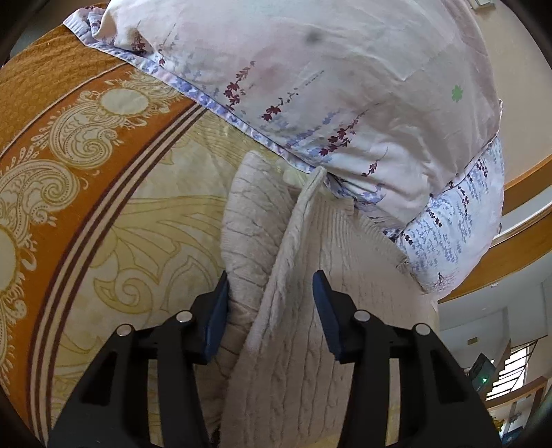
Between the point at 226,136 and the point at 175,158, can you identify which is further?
the point at 226,136

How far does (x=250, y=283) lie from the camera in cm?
11.1

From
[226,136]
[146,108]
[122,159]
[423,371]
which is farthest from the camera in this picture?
[226,136]

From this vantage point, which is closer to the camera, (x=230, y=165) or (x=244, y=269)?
(x=244, y=269)

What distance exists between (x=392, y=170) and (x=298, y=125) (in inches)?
4.99

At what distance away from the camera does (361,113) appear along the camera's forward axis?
16.1cm

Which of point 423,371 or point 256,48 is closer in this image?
point 423,371

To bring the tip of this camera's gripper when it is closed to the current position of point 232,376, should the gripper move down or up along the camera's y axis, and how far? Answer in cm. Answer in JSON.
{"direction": "down", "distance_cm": 4.4}

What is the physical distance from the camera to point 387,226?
289 millimetres

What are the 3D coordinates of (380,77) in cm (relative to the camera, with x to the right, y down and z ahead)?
(8.7, -12.2, 12.7)

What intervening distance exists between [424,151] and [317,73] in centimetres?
17.4

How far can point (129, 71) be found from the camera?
4.90 inches

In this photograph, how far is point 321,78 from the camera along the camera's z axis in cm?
13.3

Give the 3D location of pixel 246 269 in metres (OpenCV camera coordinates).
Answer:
(-0.016, 0.024, 0.113)

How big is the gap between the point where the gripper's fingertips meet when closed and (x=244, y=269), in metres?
0.03

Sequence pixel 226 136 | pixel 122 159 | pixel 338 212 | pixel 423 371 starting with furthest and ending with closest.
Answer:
1. pixel 338 212
2. pixel 226 136
3. pixel 122 159
4. pixel 423 371

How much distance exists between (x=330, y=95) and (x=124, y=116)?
16.3 cm

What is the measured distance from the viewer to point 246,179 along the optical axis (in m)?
0.14

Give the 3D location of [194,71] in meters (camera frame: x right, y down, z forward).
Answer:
(-0.068, -0.129, 0.134)

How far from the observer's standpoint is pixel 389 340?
6.3cm

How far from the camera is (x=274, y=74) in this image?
0.13 m

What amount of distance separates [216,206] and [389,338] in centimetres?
12.8

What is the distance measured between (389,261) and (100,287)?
0.35 metres

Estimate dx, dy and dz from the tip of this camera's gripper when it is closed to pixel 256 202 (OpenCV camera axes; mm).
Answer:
(-11, -49, 3)

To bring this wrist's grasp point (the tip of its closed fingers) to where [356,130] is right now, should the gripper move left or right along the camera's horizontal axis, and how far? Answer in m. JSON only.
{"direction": "right", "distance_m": 0.079}

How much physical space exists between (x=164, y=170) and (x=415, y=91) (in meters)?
0.22

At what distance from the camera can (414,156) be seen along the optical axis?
21.3 centimetres
